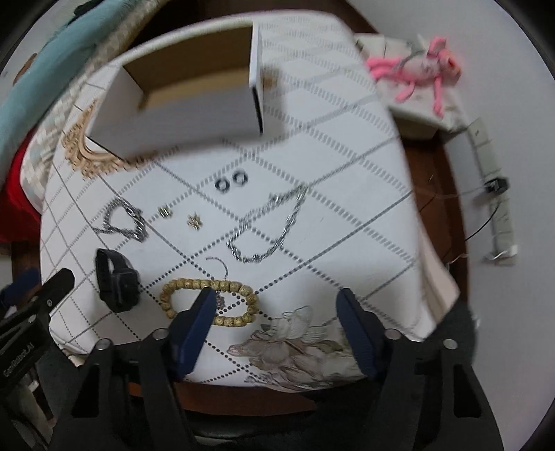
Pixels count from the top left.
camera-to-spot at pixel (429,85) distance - 0.435 metres
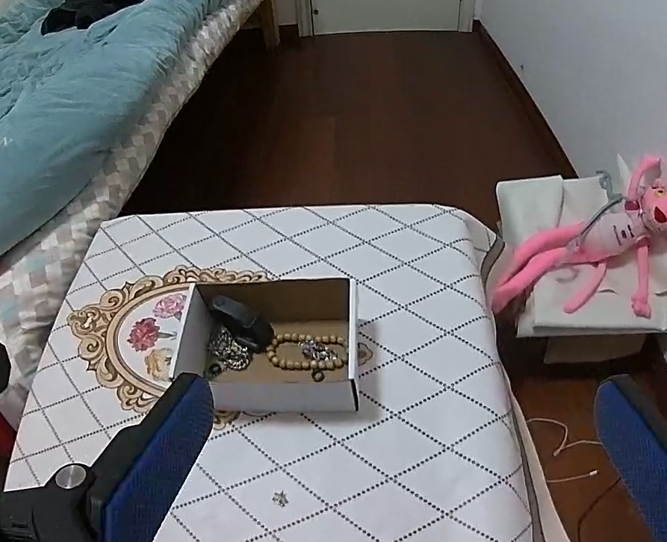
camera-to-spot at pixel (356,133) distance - 1.541 metres
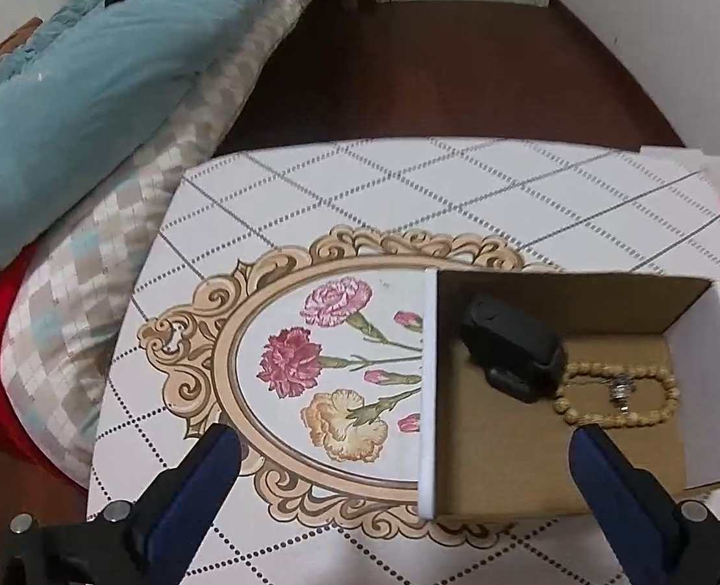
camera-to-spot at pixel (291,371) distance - 0.250 metres
